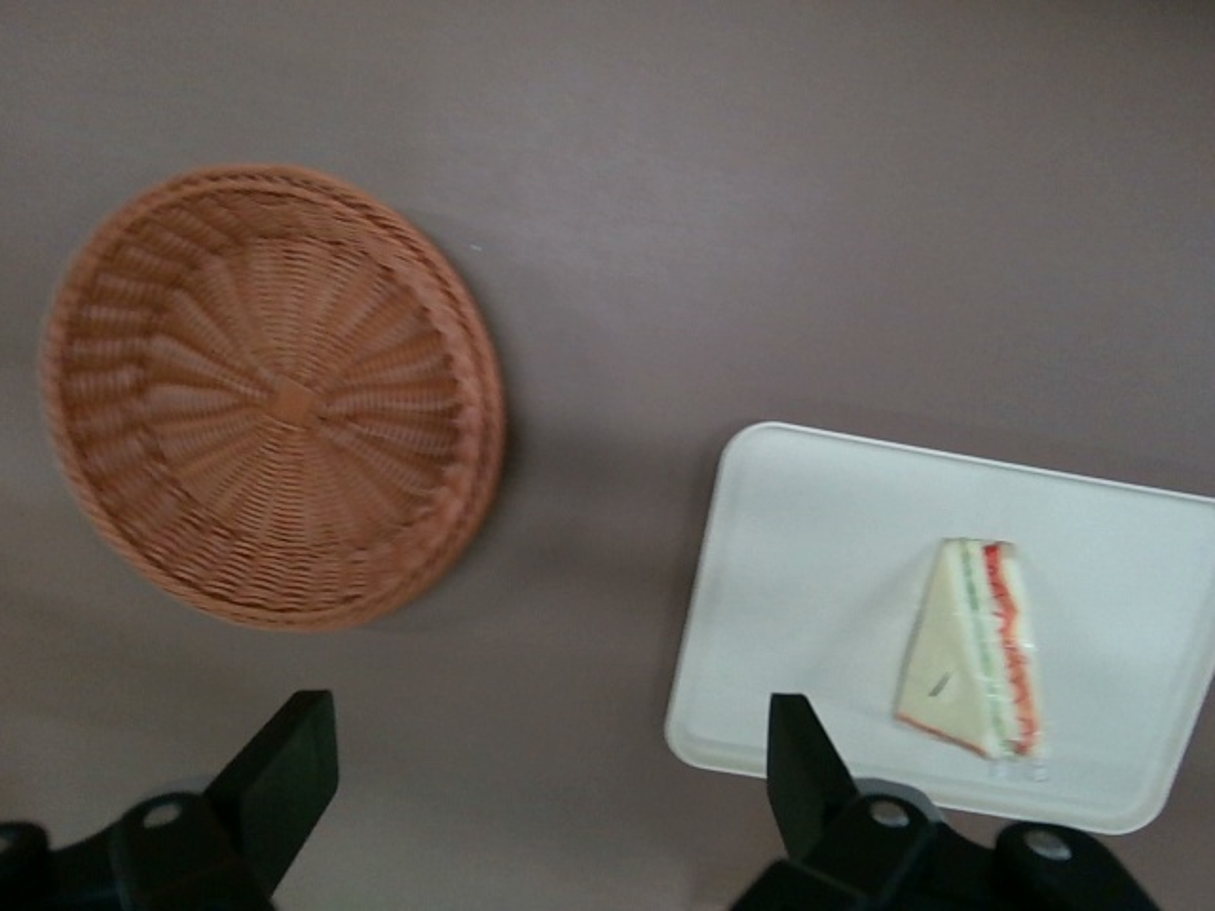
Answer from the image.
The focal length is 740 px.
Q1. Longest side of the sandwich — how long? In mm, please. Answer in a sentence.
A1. From one end to the other, the sandwich is roughly 143 mm.

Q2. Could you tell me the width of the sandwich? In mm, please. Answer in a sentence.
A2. Side to side, the width of the sandwich is about 85 mm.

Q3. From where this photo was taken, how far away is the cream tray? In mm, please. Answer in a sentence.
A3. The z-distance from the camera to the cream tray is 526 mm.

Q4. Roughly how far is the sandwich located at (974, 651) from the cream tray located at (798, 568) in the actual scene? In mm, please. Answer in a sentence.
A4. The sandwich and the cream tray sit about 124 mm from each other.

